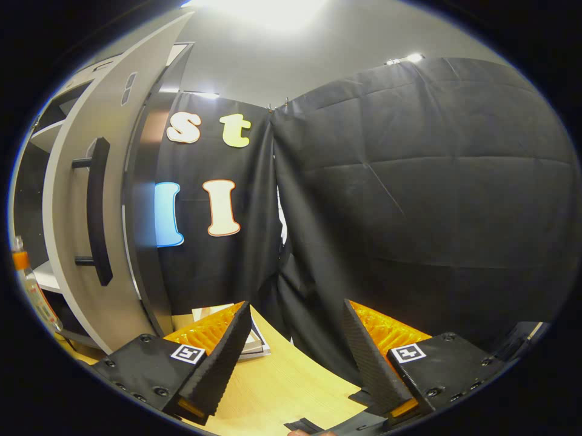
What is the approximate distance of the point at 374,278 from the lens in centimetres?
64.3

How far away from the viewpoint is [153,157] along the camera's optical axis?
1.444 feet

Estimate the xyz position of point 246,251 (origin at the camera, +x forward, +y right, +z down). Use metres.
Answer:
(1.007, -0.242, 0.202)

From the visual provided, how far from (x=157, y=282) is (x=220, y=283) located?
1.522 feet

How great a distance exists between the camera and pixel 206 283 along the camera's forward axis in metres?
0.824

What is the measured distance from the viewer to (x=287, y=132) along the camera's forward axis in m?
1.032

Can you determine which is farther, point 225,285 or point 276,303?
point 276,303

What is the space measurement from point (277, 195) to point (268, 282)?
58.5 centimetres

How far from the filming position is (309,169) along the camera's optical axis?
0.884 meters

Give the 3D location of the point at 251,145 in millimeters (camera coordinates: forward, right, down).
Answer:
(1100, -244, -509)

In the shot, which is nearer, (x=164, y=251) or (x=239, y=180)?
(x=164, y=251)

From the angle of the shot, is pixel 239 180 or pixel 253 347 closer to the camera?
pixel 253 347

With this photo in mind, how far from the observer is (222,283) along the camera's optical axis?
88.4cm

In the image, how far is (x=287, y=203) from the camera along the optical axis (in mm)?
1033

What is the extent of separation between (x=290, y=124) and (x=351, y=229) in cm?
78.4

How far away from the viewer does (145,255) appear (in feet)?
1.167

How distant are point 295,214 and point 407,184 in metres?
0.577
